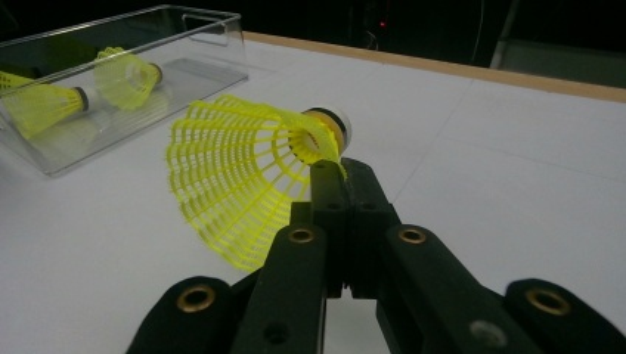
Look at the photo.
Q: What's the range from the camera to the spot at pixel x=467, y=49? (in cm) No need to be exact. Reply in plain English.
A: The camera sees the spot at pixel x=467, y=49 at a depth of 145 cm.
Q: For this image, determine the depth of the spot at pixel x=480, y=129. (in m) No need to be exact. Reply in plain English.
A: The spot at pixel x=480, y=129 has a depth from the camera of 0.30 m.
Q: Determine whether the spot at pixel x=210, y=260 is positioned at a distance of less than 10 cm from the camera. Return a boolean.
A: False
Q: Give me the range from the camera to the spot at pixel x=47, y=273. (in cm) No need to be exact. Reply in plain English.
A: The range from the camera to the spot at pixel x=47, y=273 is 19 cm.
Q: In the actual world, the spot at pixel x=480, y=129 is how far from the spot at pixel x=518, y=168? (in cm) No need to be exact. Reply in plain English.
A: The real-world distance between the spot at pixel x=480, y=129 and the spot at pixel x=518, y=168 is approximately 6 cm.
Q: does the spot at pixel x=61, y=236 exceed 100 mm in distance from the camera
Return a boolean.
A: True
